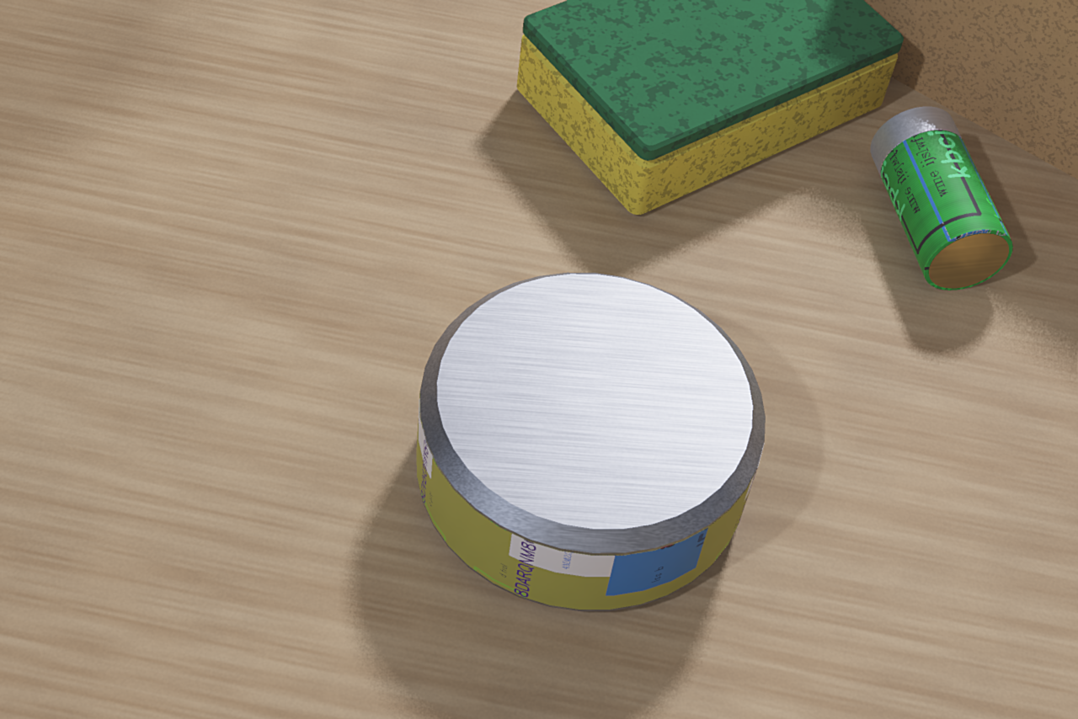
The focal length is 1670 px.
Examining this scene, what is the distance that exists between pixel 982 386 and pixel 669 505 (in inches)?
4.82

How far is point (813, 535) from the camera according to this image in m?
0.428

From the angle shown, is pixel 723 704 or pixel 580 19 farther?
pixel 580 19

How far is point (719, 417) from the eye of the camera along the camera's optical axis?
1.327ft

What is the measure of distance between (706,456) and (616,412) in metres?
0.024

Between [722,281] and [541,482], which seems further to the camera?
[722,281]

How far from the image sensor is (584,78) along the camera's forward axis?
0.482m

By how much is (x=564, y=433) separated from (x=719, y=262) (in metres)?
0.107

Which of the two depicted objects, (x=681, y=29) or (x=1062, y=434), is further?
(x=681, y=29)

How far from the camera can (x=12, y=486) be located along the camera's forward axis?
41.6 centimetres

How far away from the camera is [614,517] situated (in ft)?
1.260

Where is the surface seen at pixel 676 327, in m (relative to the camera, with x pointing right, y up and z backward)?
(0.035, 0.008, -0.421)

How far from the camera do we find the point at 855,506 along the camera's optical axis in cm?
43.5

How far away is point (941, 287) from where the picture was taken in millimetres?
482

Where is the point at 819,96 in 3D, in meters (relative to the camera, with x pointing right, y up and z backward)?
(0.084, 0.079, -0.501)

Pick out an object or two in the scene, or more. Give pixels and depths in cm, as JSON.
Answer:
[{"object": "battery", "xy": [940, 199], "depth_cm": 47.3}]

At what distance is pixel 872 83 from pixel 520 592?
0.209m

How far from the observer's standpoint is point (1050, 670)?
0.410 meters
